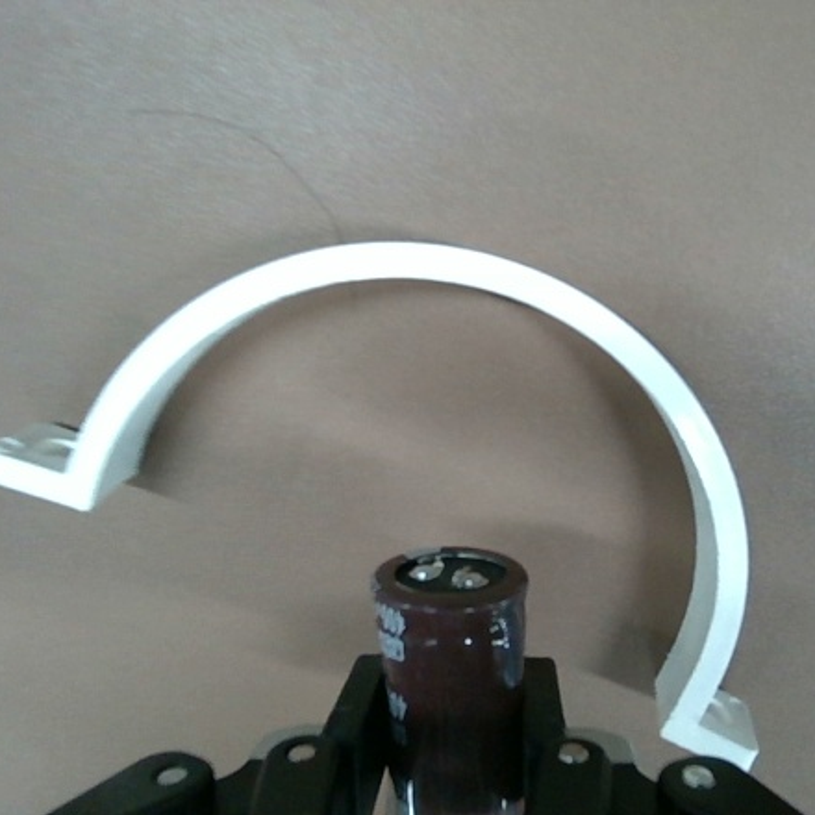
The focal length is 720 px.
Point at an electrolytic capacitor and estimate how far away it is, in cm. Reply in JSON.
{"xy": [451, 639], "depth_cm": 12.3}
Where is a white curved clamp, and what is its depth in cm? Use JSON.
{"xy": [463, 267], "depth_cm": 14.8}
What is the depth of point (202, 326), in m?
0.152
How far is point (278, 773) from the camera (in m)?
0.112
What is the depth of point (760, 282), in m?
0.172
